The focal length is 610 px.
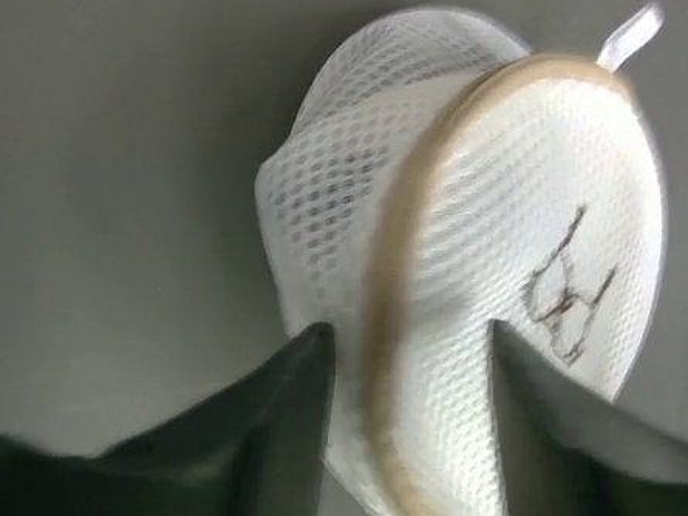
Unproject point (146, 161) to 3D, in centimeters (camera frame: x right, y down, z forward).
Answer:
(-6.7, -3.3, 21.2)

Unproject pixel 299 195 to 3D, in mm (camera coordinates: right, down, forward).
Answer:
(-12, -17, 168)

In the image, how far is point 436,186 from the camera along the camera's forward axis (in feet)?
0.492

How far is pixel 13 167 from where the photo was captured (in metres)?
0.194

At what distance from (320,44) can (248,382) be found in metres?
0.167

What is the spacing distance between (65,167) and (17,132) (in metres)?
0.016

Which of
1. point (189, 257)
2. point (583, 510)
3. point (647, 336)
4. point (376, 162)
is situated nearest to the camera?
point (583, 510)

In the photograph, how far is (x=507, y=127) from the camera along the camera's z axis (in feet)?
0.522

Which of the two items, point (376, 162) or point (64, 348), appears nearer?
point (376, 162)

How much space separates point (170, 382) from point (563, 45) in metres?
0.245

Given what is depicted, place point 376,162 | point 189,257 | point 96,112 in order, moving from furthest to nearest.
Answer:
1. point 189,257
2. point 96,112
3. point 376,162

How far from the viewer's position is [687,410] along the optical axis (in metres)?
0.432

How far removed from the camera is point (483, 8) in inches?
10.63

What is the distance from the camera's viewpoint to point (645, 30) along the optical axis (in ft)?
1.068

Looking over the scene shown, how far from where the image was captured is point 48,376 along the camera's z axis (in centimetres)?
21.0

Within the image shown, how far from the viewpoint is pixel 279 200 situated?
17.3 cm

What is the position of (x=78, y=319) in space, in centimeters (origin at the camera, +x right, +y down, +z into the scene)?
(-8.9, 2.0, 21.1)

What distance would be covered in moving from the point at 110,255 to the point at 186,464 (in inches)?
6.32

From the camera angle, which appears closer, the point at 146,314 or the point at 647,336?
the point at 146,314

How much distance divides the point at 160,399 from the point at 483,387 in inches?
4.83

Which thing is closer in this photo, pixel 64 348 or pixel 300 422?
pixel 300 422

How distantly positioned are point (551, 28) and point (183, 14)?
18.2cm

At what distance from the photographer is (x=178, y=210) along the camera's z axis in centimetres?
22.1
